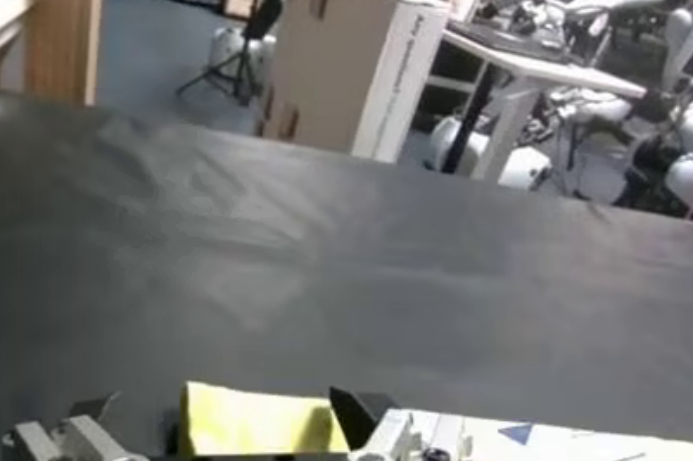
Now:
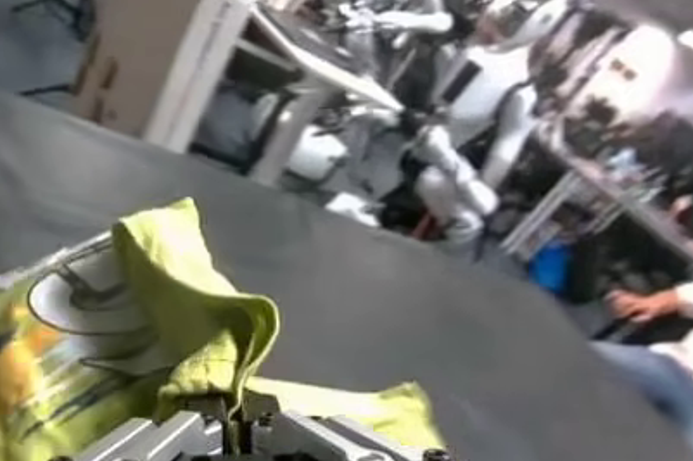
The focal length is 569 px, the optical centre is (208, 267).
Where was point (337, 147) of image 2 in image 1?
[540, 158]
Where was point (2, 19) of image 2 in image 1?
[170, 101]
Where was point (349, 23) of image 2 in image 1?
[537, 19]
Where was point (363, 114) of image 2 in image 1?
[573, 114]
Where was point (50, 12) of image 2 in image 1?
[213, 85]
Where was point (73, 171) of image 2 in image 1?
[338, 203]
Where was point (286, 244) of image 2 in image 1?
[607, 256]
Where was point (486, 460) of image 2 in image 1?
out of view
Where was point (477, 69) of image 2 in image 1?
out of view
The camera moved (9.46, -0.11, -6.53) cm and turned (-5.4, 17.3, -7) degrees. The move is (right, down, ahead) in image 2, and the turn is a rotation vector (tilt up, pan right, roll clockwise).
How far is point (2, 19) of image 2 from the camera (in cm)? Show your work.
Match in image 1: (170, 101)
Lens distortion: small
Corrected for the turn = (170, 101) rotated by (5.4, -17.3, 7) degrees = (11, 13)
Parallax in x = 11 - 2 = 9 px, too small to triangulate
Depth by eye ≈ 290.2 cm
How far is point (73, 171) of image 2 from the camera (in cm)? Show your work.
Match in image 1: (338, 203)
Lens distortion: small
Corrected for the turn = (338, 203) rotated by (5.4, -17.3, 7) degrees = (175, 156)
Parallax in x = 175 - 73 = 102 px
Pixels from centre = 175 - 208 = -33 px
Depth = (focal length · move right - pixels from centre · move ahead) / parallax = (569 · 9.46 - (-33) · (-6.53)) / 102 = (5382.74 - 215.49) / 102 = 5167.25 / 102 = 50.7 cm
